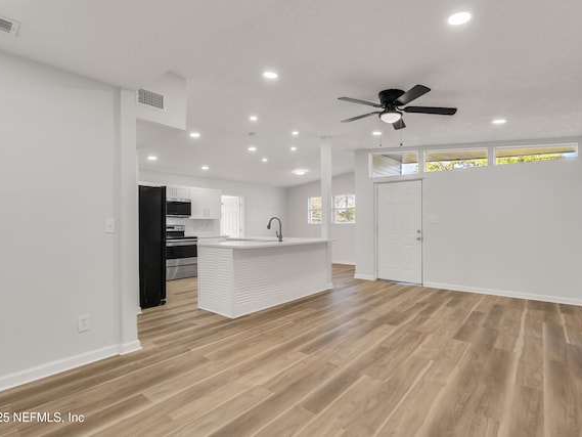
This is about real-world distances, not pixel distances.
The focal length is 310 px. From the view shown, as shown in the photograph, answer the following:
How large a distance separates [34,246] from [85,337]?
0.89 meters

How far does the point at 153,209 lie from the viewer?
15.1 feet

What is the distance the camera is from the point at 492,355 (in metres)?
2.80

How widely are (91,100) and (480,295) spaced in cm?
600

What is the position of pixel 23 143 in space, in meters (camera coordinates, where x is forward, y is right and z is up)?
(2.43, -2.07, 0.58)

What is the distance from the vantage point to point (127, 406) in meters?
2.06

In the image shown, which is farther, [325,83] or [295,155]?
[295,155]

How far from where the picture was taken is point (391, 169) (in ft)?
22.9

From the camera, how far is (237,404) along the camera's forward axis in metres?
2.07

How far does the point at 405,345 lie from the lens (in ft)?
9.98

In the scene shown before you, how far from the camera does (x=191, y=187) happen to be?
26.8ft

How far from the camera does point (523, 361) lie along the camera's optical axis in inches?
105

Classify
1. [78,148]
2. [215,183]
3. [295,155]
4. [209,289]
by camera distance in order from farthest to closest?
1. [215,183]
2. [295,155]
3. [209,289]
4. [78,148]

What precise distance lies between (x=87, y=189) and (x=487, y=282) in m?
5.90

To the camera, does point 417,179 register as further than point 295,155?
No

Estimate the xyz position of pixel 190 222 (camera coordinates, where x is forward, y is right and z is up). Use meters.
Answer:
(8.39, -2.71, -0.11)

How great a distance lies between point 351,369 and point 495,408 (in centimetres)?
102

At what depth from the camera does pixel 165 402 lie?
210cm

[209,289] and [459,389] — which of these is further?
[209,289]

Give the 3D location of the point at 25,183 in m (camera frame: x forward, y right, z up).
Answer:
(2.43, -2.06, 0.27)

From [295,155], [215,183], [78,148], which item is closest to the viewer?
[78,148]

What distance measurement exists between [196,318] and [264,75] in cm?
306

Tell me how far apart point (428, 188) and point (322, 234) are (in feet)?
7.32
